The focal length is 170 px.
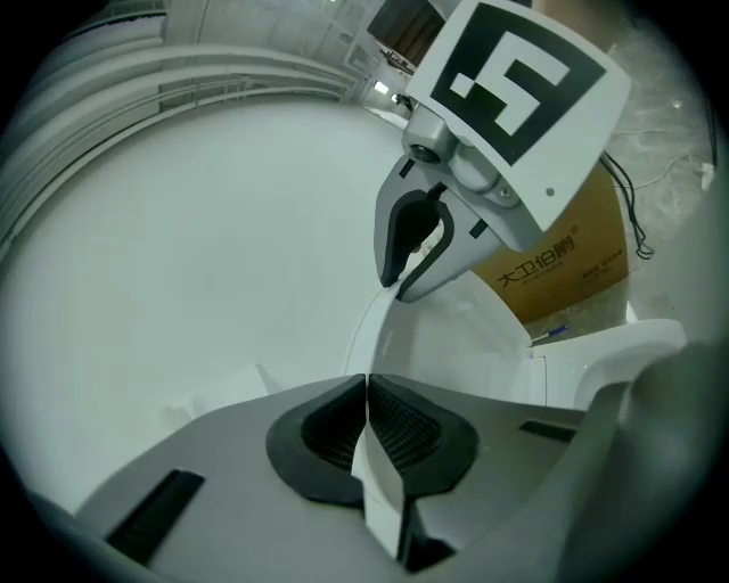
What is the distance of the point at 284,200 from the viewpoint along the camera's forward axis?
57.1 cm

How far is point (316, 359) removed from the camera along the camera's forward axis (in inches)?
15.91

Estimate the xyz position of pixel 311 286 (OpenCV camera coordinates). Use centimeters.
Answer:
(-15.6, -1.2, 48.3)

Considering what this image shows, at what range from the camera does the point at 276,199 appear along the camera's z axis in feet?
1.826

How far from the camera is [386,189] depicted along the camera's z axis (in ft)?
0.417

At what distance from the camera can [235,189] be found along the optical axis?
1.623 feet

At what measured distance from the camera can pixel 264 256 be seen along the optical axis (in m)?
0.453

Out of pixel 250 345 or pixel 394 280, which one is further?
pixel 250 345

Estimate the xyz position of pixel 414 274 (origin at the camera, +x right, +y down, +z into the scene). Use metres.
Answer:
(0.040, -0.013, 0.140)

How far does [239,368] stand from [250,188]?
2.037 feet

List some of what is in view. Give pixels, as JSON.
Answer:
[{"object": "white wall", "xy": [171, 263]}]

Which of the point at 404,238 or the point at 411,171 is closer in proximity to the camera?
the point at 411,171

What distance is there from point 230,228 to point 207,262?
0.441ft

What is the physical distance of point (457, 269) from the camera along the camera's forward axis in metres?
0.108

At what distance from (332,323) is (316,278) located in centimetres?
14.4

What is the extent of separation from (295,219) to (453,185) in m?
0.590

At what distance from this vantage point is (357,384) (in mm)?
96
